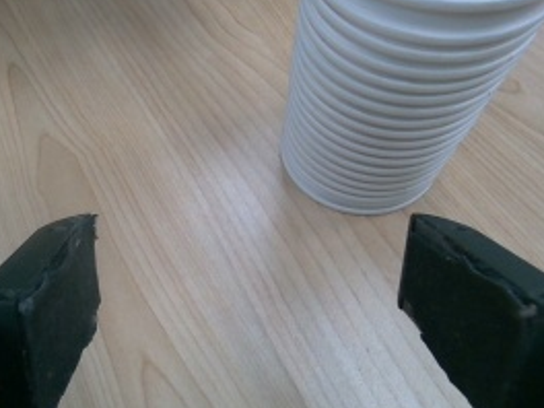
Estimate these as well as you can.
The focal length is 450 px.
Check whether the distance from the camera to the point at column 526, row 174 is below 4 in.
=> No.
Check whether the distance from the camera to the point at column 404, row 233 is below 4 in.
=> No.
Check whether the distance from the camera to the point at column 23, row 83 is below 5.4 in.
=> No.
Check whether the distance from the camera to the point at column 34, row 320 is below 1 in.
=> No.
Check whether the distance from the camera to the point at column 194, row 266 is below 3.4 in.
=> No.
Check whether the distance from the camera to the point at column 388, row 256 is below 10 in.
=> Yes.
